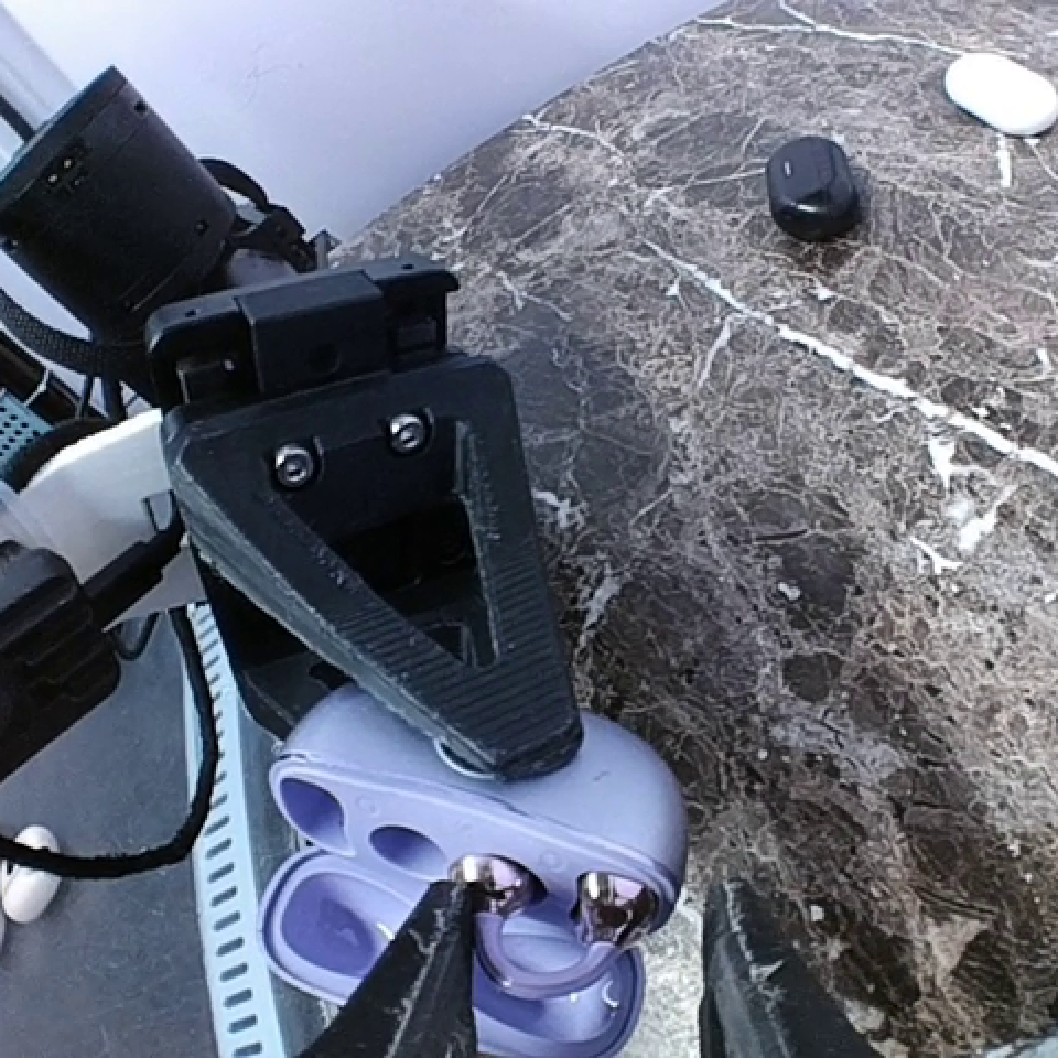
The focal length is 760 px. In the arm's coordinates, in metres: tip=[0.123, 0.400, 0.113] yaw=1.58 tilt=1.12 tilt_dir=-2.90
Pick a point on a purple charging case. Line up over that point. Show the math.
Purple charging case: at (389, 810)
Going straight down, the gripper lands at: (594, 915)
Offset right in the image ≈ -0.023 m
Offset up in the image ≈ 0.013 m
Image right, in the arm's axes = (cos(yaw), sin(yaw)) = (cos(1.58), sin(1.58)) = (-0.009, 1.000)
Image up, in the arm's axes = (-sin(yaw), cos(yaw)) = (-1.000, -0.009)
Move = offset right × image right + offset up × image up = -0.023 × (-0.009, 1.000) + 0.013 × (-1.000, -0.009) = (-0.013, -0.023) m
Goal = tip + move = (0.123, 0.400) + (-0.013, -0.023) = (0.110, 0.377) m
Length of the move = √((-0.013)² + (-0.023)²) = 0.026 m
Already lined up (within 0.02 m)? 0.026 ≥ 0.02, so no
